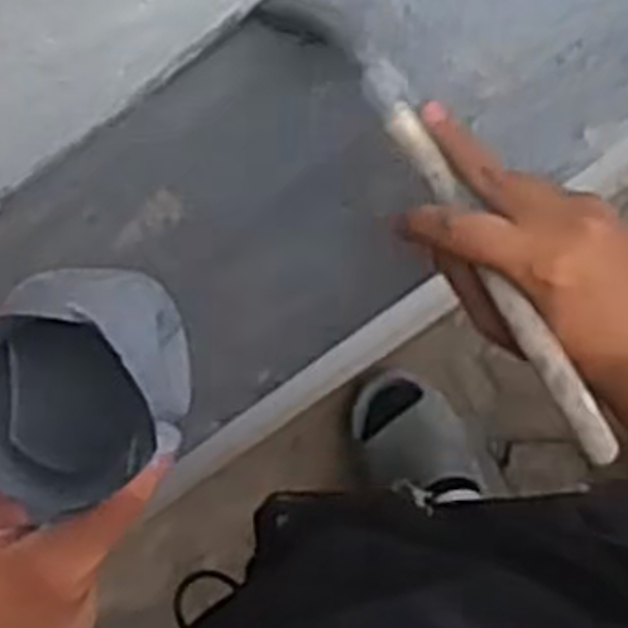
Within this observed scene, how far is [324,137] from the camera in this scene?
2.148 feet

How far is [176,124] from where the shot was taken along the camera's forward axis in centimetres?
63.9

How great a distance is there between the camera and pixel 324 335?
681 mm

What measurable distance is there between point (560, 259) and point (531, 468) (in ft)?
3.05

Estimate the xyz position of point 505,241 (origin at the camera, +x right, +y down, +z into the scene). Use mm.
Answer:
(83, -31, 530)

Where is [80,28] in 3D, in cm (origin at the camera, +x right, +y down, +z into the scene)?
(-9.1, -11.2, 48.9)

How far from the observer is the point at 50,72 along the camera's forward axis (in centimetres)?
51.5

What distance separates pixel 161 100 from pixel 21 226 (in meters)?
0.10

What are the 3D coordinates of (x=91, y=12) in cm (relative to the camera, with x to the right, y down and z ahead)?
(-8.6, -11.7, 48.1)

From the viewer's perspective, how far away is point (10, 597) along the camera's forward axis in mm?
412

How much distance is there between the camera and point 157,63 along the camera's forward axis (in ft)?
1.92

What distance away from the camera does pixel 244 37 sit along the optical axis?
2.070 ft

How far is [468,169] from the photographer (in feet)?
1.83

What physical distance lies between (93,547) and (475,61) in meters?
0.34

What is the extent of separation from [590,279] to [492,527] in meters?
0.18

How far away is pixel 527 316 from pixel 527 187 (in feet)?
0.20

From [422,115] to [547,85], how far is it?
10.2 cm

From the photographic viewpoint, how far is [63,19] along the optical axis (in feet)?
1.54
